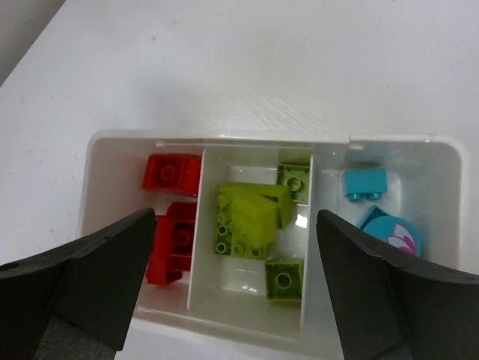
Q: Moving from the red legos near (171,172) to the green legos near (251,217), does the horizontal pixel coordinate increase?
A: yes
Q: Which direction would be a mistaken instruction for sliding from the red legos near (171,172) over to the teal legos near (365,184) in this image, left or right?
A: left
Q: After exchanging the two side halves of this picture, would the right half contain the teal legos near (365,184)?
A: no
